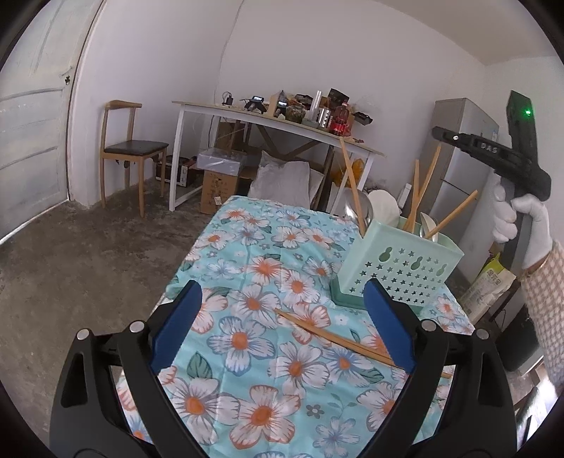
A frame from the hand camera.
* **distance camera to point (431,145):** 1824 millimeters
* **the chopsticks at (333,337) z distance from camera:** 236 millimeters
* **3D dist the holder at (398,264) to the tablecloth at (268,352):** 206 millimeters
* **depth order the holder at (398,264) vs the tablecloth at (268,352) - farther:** The holder
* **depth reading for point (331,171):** 2047 millimeters
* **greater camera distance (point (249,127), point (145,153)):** Point (249,127)
